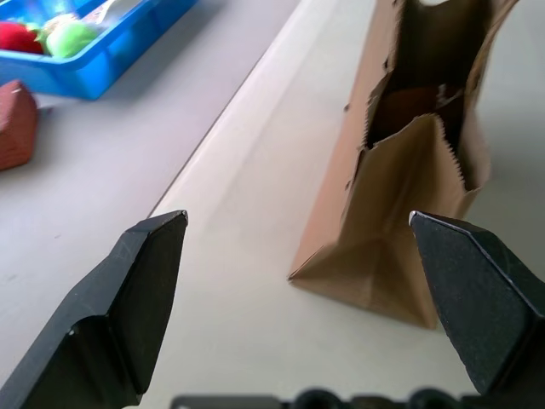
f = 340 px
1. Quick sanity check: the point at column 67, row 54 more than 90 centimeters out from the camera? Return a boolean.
false
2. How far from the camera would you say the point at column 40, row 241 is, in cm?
28.8 centimeters
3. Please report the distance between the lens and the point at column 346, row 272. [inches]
9.3 inches
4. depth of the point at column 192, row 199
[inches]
11.8 inches
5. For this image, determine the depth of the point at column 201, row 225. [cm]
28.4 centimeters
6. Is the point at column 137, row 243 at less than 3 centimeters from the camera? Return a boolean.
false
